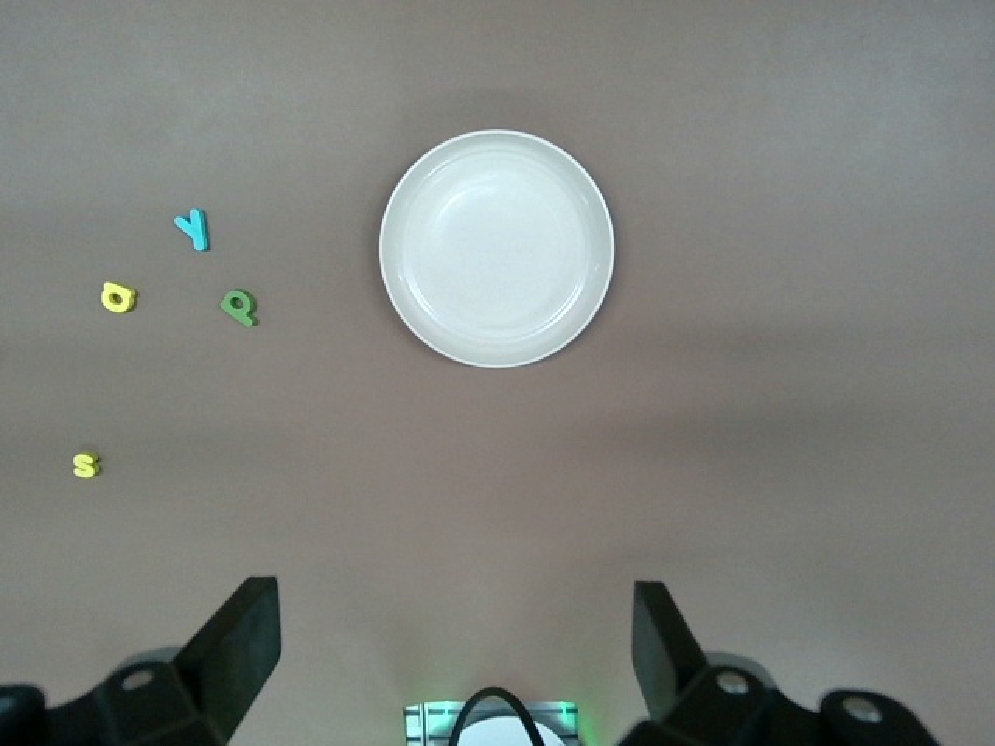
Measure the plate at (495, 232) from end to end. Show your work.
Physical size ≈ 19.8 cm
Opposite edges: (496, 131), (496, 367)
Size in pixels = 367 - 131 = 236 px
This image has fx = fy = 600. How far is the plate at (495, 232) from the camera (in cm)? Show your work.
Distance = focal length · physical size / size in pixels = 600 · 19.8 / 236 = 50.3 cm
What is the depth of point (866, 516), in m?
0.61
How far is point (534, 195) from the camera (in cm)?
51.1
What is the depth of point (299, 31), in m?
0.48
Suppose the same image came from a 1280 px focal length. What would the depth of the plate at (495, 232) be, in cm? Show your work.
Distance = focal length · physical size / size in pixels = 1280 · 19.8 / 236 = 107.4 cm
